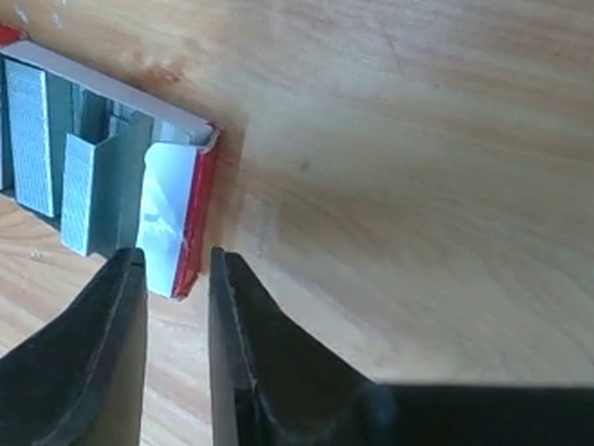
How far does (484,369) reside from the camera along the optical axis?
14.3 centimetres

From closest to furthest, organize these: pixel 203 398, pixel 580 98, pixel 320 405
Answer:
pixel 320 405, pixel 580 98, pixel 203 398

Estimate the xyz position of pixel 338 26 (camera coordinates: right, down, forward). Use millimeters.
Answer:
(6, -32, 128)

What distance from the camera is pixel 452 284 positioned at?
0.139 meters

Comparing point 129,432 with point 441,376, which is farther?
point 441,376

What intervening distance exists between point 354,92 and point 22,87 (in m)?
0.073

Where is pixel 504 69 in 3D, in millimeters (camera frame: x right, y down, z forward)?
(30, -23, 118)

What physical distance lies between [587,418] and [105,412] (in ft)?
0.193

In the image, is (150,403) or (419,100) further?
(150,403)

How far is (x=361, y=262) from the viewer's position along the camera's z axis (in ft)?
0.479

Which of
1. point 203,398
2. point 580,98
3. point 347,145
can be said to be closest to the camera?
point 580,98

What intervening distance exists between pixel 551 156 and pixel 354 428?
0.090 m

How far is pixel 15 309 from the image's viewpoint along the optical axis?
21.2 centimetres

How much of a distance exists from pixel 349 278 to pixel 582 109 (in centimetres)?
5.2

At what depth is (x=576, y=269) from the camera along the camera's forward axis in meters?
0.127

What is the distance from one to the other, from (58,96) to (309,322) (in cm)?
6.9

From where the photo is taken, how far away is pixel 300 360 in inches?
3.61

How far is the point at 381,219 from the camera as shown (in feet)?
0.460

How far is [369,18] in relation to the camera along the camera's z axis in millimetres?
125

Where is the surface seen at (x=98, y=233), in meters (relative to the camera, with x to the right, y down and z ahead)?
(-0.042, 0.002, 0.161)

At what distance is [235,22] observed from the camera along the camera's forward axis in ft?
0.449

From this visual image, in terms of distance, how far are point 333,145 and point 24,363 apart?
7.0 cm

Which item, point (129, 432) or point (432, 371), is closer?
point (129, 432)
